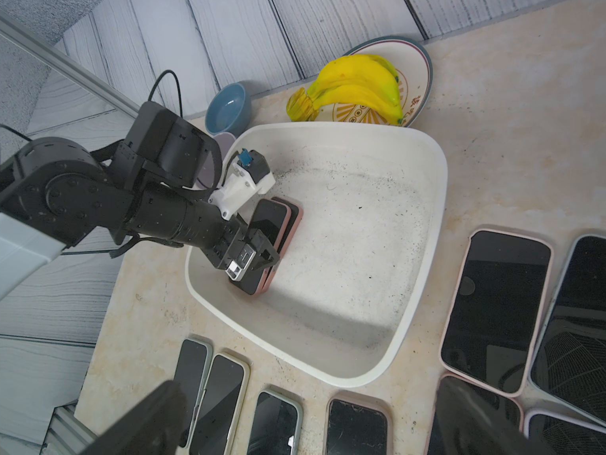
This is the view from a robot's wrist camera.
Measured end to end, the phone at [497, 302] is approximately 150mm.
